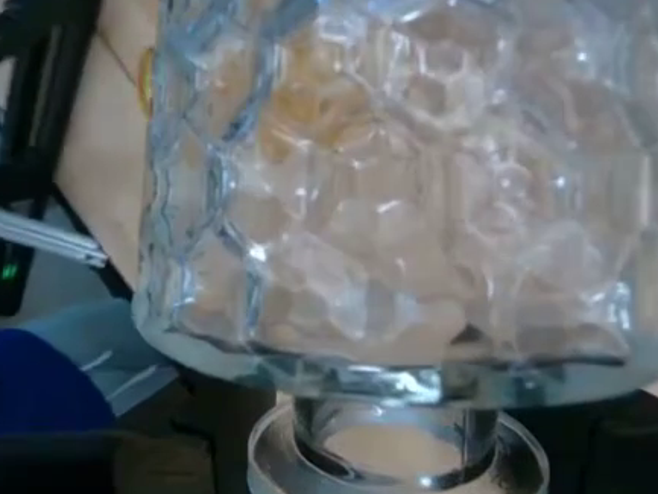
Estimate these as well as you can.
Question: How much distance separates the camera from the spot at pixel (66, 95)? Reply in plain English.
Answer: The z-distance from the camera to the spot at pixel (66, 95) is 45.6 centimeters.

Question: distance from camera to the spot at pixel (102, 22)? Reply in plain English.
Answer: The camera's distance to the spot at pixel (102, 22) comes out to 40.6 centimeters.

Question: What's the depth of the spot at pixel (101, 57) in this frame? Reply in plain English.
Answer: The spot at pixel (101, 57) sits 41.9 centimeters from the camera.

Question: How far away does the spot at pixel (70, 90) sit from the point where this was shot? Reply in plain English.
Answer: By my estimate, the spot at pixel (70, 90) is 45.4 centimeters from the camera.

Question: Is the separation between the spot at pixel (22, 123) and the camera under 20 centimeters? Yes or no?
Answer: no

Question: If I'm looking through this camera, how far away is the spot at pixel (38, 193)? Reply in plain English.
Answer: The spot at pixel (38, 193) is at a depth of 52.5 centimeters.

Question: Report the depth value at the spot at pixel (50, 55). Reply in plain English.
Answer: The camera sees the spot at pixel (50, 55) at a depth of 43.4 centimeters.

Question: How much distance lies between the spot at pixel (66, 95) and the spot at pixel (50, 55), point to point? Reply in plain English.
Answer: The real-world distance between the spot at pixel (66, 95) and the spot at pixel (50, 55) is approximately 3.6 centimeters.

